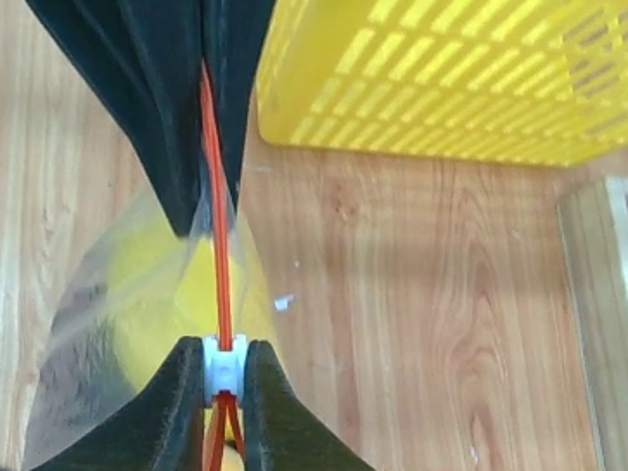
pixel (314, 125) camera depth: 42 centimetres
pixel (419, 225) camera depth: 48 centimetres
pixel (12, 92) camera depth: 41 centimetres
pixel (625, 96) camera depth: 39 centimetres
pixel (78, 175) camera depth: 41 centimetres
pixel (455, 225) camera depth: 49 centimetres
